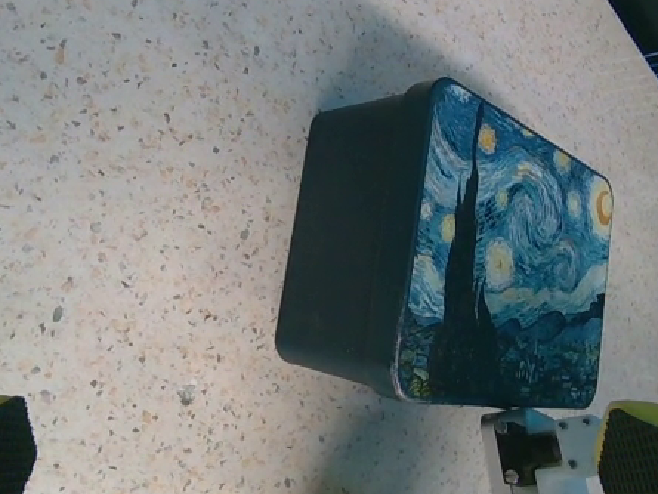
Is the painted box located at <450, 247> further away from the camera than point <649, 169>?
no
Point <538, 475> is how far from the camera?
about 23.5cm
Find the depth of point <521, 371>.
about 27.1cm
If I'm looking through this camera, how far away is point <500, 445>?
about 24.7cm
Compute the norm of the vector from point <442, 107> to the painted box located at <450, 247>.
about 5.6cm
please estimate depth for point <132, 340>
about 22.0cm
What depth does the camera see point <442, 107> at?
about 22.8cm
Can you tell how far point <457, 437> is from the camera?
about 36.6cm
